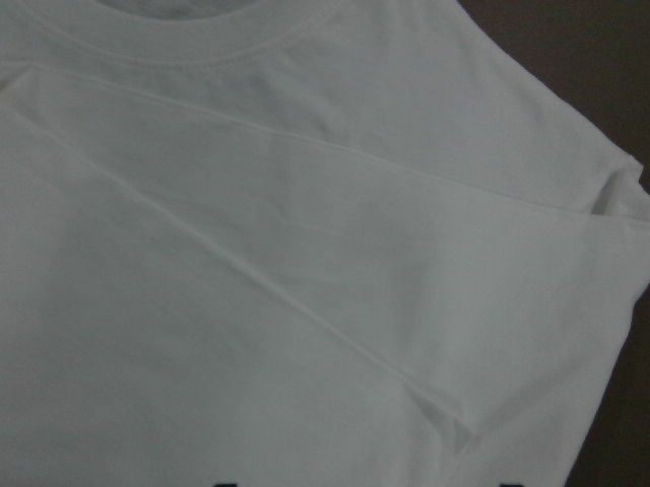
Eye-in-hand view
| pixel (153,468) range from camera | 188 mm |
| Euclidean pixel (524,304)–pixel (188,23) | 210 mm |
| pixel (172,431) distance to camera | 192 mm |
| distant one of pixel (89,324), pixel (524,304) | Pixel (524,304) |
